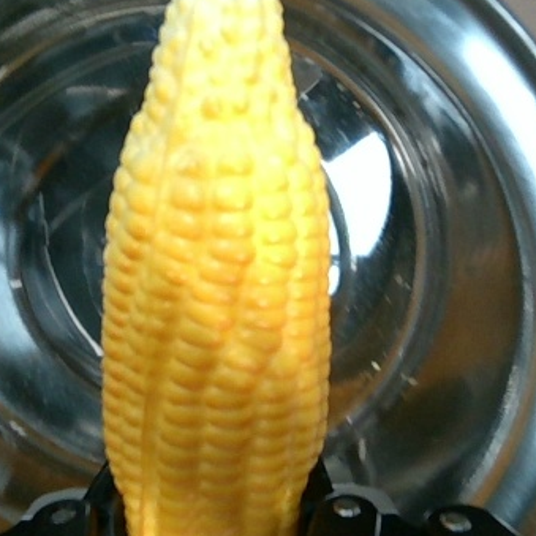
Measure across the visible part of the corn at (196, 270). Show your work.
Real size ≈ 4.0 cm
Edge pixels: (105, 270), (328, 270)
Size in pixels = 328 - 105 = 223 px
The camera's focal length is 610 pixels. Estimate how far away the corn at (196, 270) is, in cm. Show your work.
Distance from the camera = focal length * real size / size in pixels = 610 * 4.0 / 223 = 10.9 cm
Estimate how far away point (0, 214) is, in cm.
20.6
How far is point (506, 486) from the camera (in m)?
0.176
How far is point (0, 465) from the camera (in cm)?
18.7
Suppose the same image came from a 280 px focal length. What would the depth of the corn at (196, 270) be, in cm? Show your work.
Distance from the camera = focal length * real size / size in pixels = 280 * 4.0 / 223 = 5.0 cm
